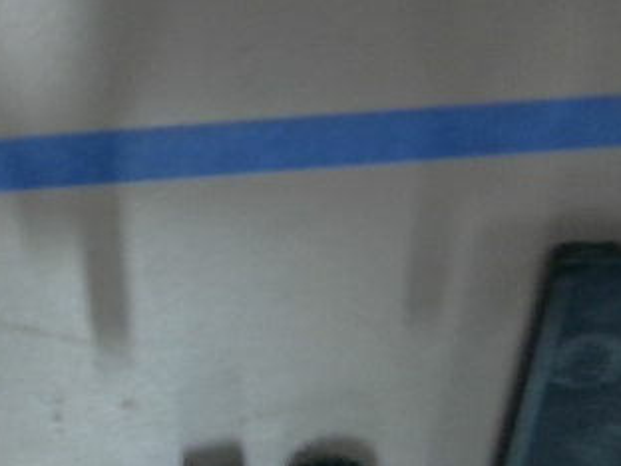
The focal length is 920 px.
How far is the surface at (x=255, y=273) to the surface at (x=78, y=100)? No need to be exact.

Close to 0.05 m.

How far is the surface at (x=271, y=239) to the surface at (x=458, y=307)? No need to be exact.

Close to 0.04 m.

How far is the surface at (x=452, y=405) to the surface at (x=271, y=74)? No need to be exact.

Close to 0.08 m.

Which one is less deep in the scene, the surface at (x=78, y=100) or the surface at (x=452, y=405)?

The surface at (x=78, y=100) is closest.

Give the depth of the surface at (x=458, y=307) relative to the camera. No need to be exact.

It's about 0.19 m away.

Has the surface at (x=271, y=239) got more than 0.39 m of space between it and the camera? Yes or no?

no

